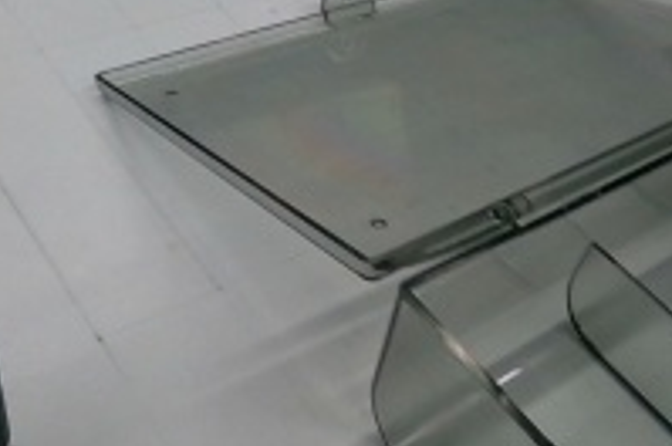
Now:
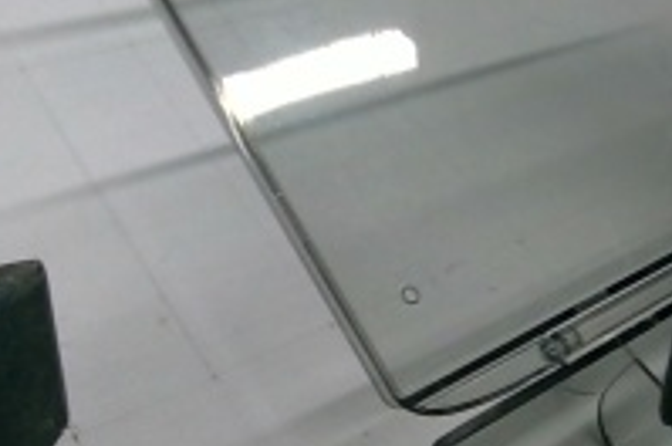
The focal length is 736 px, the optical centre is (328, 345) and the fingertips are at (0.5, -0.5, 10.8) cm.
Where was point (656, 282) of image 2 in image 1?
[601, 167]
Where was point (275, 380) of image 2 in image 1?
[276, 289]
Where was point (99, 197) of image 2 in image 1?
[114, 153]
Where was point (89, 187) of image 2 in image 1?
[105, 144]
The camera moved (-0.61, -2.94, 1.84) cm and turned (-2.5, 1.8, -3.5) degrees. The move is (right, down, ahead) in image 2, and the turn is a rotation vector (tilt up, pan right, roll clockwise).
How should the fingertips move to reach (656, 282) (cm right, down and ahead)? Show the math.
In image 1: (601, 167)
Lens distortion: small
Without the rotation = (601, 167) rotated by (2.5, -1.8, 3.5) degrees = (589, 151)
Shift in y = 151 − 282 = -131 px
Pixels from centre = 151 − 345 = -194 px
Depth = (focal length × move down − pixels from centre × move ahead) / shift = (736 × (-2.94) − (-194) × 1.84) / (-131) = (-2163.84 − (-356.96)) / (-131) = -1806.88 / (-131) = 13.8 cm
Right of the camera = (x − centre x) × depth / focal length = (656 − 328) × 13.8 / 736 = 6.2 cm
Down from the camera = (y − centre y) × depth / focal length = (282 − 345) × 13.8 / 736 = -1.2 cm
From the fingertips = (right, down, depth) − fingertips = (6.2, -1.2, 13.8) − (0.5, -0.5, 10.8) = (5.7, -0.7, 3.0) cm
Would the fingertips close on that exact spot? no
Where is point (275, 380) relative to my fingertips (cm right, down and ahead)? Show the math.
In image 1: (276, 289)
Lens distortion: small
Without the rotation = (276, 289) rotated by (2.5, -1.8, 3.5) degrees = (257, 253)
Shift in y = 253 − 380 = -127 px
Pixels from centre = 253 − 345 = -92 px
Depth = (focal length × move down − pixels from centre × move ahead) / shift = (736 × (-2.94) − (-92) × 1.84) / (-127) = (-2163.84 − (-169.28)) / (-127) = -1994.56 / (-127) = 15.7 cm
Right of the camera = (x − centre x) × depth / focal length = (275 − 328) × 15.7 / 736 = -1.1 cm
Down from the camera = (y − centre y) × depth / focal length = (380 − 345) × 15.7 / 736 = 0.7 cm
From the fingertips = (right, down, depth) − fingertips = (-1.1, 0.7, 15.7) − (0.5, -0.5, 10.8) = (-1.6, 1.2, 4.9) cm
Would the fingertips close on that exact spot? no
